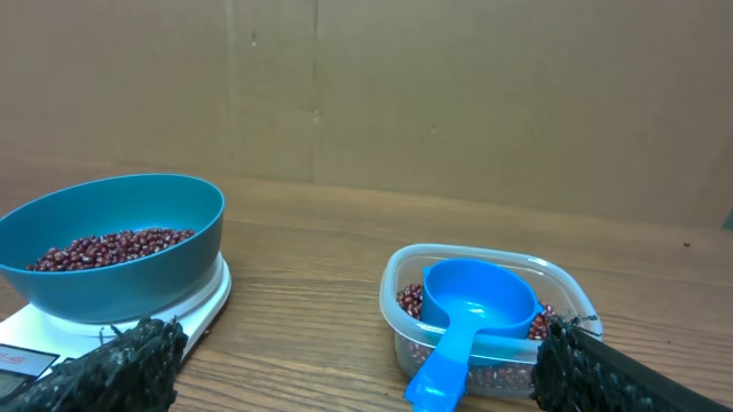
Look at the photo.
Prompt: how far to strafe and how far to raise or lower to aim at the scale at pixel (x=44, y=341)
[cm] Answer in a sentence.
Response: Correction is 25 cm to the left and 14 cm down.

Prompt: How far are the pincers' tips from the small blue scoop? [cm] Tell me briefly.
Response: Around 26 cm to the small blue scoop.

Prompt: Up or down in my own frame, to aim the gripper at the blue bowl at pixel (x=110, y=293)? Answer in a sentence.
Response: To aim directly at the blue bowl at pixel (x=110, y=293), the end effector must shift, in its own frame, down.

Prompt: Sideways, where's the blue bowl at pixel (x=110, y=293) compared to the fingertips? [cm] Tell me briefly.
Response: 17 cm to the left or so.

